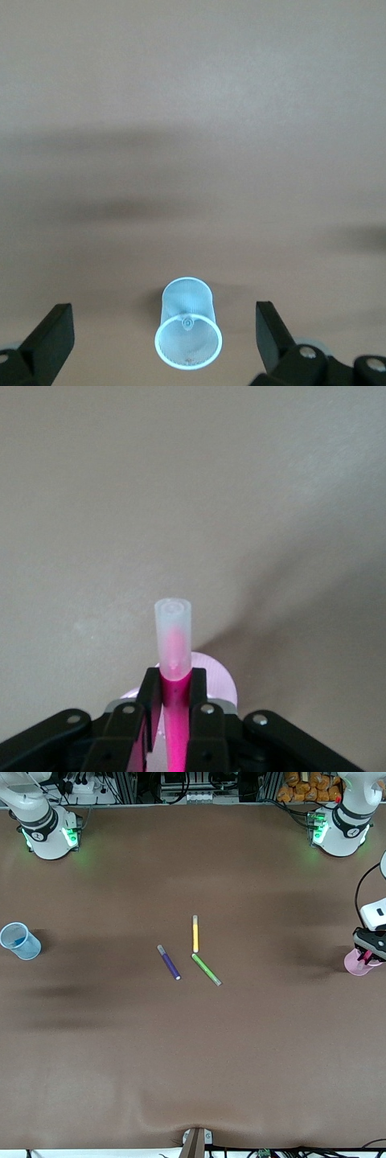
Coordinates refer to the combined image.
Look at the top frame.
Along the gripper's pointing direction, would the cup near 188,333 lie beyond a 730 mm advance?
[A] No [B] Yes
[A]
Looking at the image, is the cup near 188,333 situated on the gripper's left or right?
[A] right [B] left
[A]
